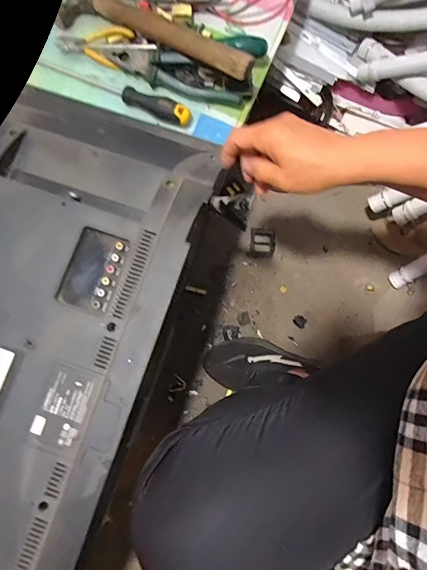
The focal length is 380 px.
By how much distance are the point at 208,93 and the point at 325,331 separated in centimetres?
49.5

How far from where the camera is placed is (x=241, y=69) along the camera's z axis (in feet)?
1.508

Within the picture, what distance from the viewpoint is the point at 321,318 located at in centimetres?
77.3

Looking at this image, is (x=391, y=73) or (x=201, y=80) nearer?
(x=201, y=80)

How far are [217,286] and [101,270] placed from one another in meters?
0.379

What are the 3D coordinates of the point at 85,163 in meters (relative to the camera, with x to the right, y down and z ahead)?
(-0.155, -0.147, 0.458)

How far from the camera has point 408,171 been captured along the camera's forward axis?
335 mm

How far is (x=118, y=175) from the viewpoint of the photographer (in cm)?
45.9

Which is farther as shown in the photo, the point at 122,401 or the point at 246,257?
the point at 246,257

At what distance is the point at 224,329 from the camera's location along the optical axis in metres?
0.758

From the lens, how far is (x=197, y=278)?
30.28 inches

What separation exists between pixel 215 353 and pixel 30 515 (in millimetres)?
402

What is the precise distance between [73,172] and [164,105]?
152mm

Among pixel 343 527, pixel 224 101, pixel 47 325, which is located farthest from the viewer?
pixel 224 101

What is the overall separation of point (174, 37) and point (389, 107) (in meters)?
0.551

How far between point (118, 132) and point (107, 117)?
0.036m

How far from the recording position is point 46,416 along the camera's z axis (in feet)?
1.287

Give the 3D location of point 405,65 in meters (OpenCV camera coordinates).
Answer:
(0.338, -0.387, 0.666)

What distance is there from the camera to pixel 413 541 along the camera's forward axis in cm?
21.8

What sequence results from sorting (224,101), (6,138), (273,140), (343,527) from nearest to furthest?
(343,527) < (273,140) < (6,138) < (224,101)

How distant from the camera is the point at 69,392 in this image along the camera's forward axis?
397mm

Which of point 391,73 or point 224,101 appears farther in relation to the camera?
point 391,73

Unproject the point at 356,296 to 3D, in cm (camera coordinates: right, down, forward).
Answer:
(29.3, 2.5, 77.5)
